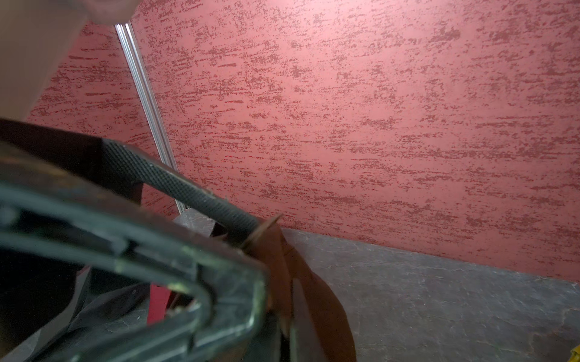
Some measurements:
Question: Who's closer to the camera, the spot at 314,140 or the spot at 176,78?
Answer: The spot at 314,140

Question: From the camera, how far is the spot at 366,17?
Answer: 38.4 centimetres

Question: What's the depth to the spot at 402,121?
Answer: 42.9 centimetres

